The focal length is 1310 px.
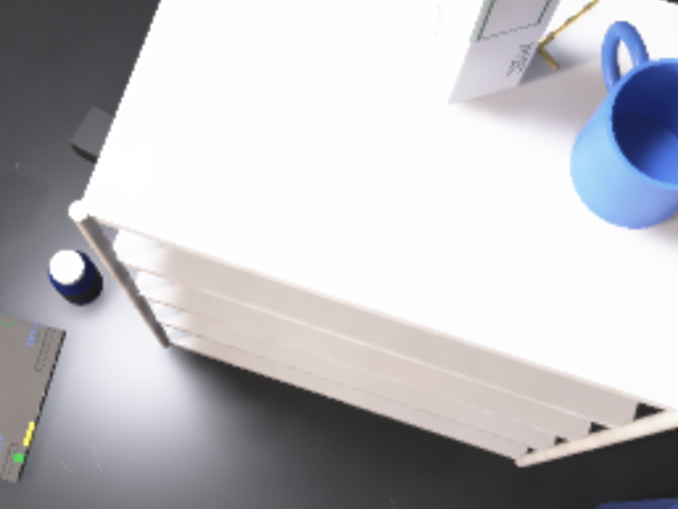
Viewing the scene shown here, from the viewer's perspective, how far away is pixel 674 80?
712mm

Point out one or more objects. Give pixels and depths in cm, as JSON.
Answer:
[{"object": "mug", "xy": [655, 133], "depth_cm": 77.2}]

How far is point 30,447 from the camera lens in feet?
4.177

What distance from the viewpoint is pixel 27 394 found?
1.268m

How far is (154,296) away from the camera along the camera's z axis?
1.018m
